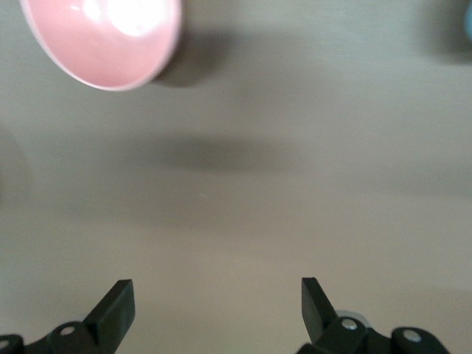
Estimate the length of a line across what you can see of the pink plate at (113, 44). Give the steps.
True span ≈ 12.3 cm
Edges: (41, 45), (175, 45)
Span in pixels = 175 - 41 = 134 px
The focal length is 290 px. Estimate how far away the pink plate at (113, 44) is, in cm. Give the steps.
Depth = focal length · true span / span in pixels = 290 · 12.3 / 134 = 26.6 cm
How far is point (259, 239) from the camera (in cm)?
37.8
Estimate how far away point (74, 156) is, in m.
0.374
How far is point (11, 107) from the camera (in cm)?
35.9
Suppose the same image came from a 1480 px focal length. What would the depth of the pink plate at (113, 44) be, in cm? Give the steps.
Depth = focal length · true span / span in pixels = 1480 · 12.3 / 134 = 135.9 cm
